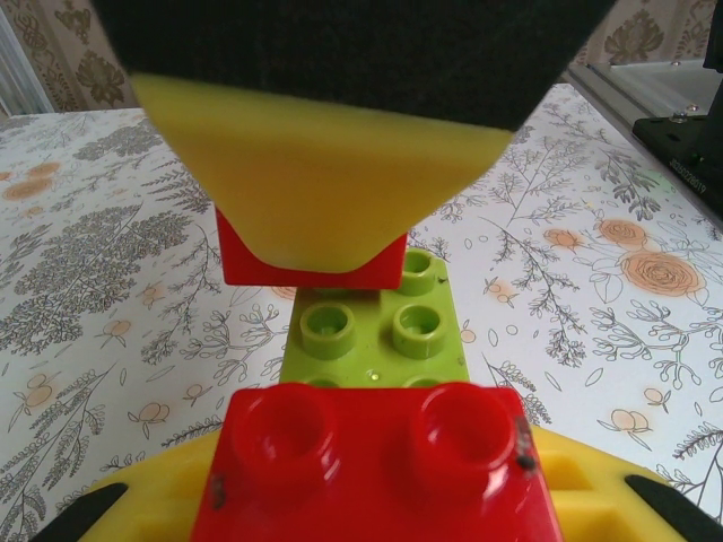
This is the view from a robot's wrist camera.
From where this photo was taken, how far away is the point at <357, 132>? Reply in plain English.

The point at <357, 132> sits about 0.041 metres away.

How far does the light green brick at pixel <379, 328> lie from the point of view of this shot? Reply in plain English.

Somewhere near 0.081 metres.

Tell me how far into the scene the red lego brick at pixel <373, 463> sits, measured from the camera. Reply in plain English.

0.050 metres, roughly.

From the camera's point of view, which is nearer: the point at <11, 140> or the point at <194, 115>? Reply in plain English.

Going with the point at <194, 115>.

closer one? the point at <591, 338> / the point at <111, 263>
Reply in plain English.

The point at <591, 338>, I think.

